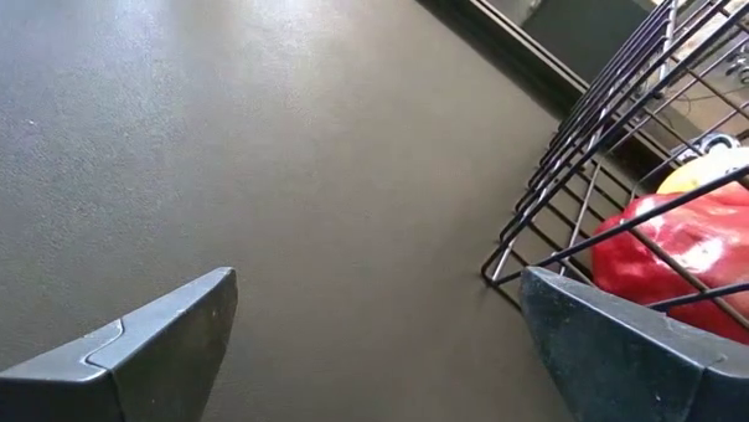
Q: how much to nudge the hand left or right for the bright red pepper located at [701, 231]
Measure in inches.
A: right: 4.7
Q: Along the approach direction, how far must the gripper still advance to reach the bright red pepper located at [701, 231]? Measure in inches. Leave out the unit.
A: 1.7
